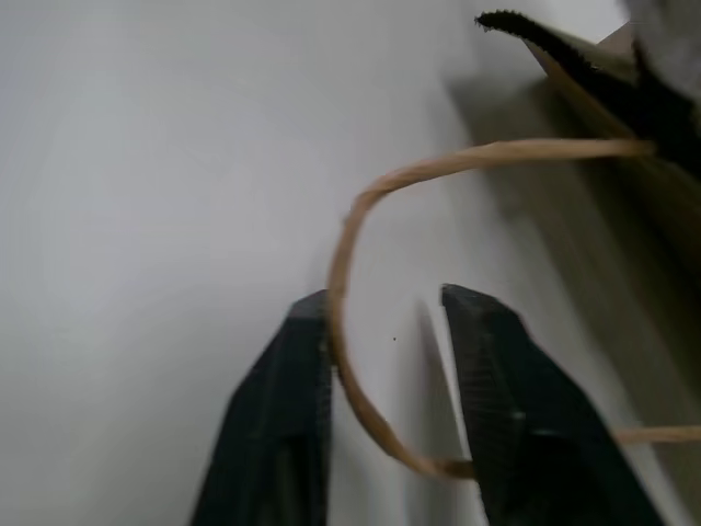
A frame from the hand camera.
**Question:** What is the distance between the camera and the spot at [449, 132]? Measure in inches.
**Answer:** 6.1 in

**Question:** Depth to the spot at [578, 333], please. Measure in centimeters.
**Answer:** 13.8 cm

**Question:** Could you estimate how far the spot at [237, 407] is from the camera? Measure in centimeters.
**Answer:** 6.5 cm

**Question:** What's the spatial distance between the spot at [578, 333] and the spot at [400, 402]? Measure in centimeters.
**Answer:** 7.3 cm

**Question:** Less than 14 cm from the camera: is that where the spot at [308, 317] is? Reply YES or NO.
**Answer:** YES

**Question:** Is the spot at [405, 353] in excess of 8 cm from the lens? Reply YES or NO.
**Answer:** YES

